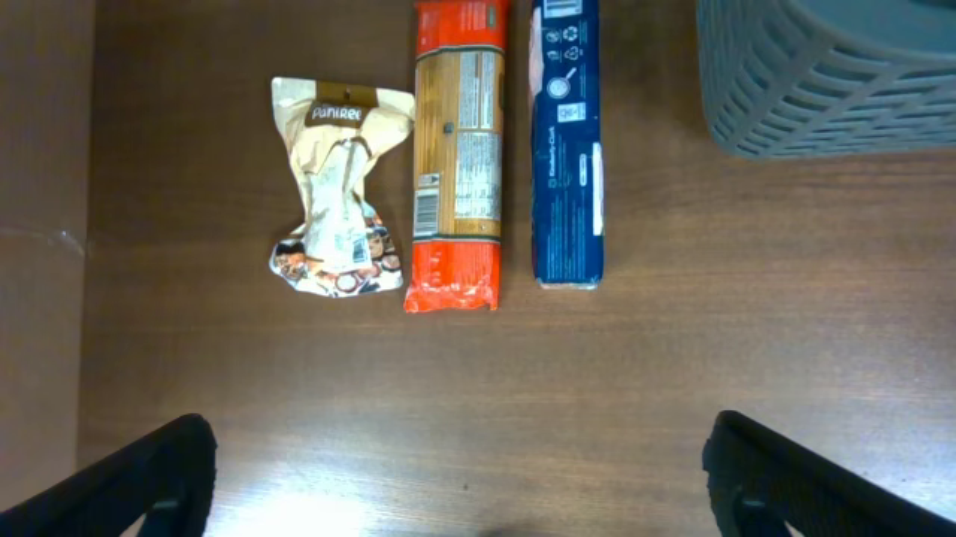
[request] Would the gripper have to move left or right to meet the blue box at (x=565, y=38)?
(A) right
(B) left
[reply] A
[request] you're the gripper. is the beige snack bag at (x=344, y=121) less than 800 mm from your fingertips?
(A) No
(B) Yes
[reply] B
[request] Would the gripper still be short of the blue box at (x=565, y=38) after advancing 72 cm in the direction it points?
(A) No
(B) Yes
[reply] A
